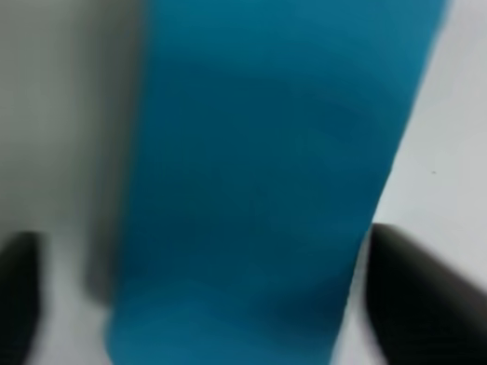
Vertically, in the tool's frame, how far is it from the tool tip's line to the eraser? Reply in plain English. 3.0 cm up in the wrist view.
Teleop check — nudging the hand 2 cm forward, would it still be short of the eraser? (yes/no) No.
What's the lateral misalignment of the eraser relative to the jaws? Reply in plain English. Roughly 1.5 cm to the right.
